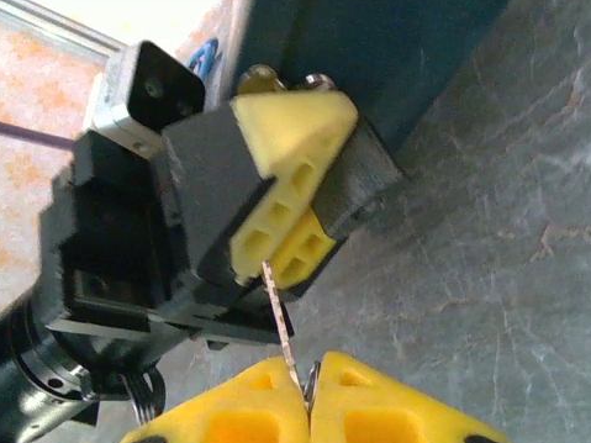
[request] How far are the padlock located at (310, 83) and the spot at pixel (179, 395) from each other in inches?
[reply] 11.8
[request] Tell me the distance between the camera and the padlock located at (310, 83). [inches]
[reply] 6.5
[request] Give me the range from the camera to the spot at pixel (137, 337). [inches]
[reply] 6.4
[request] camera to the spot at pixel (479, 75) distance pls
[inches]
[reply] 8.1
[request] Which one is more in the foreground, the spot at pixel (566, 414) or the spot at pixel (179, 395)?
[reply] spot at pixel (566, 414)
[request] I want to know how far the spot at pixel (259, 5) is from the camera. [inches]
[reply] 5.7
